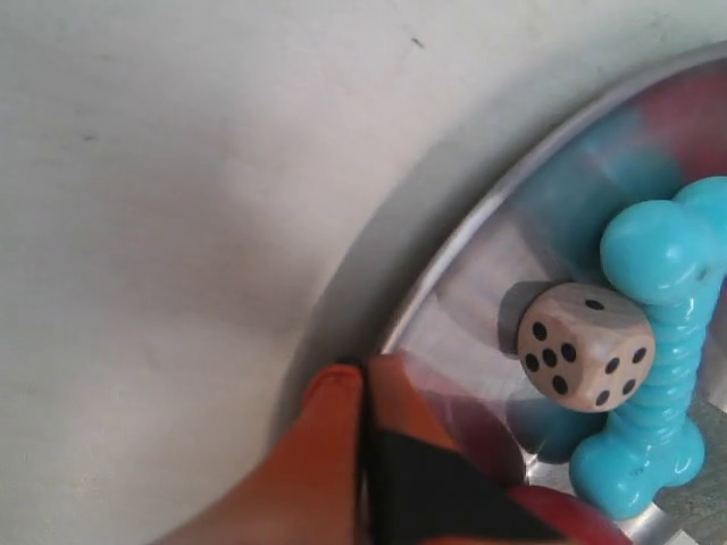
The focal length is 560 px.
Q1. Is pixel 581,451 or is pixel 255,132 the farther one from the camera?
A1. pixel 581,451

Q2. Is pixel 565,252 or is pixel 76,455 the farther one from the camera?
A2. pixel 565,252

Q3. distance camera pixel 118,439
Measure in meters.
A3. 0.132 m

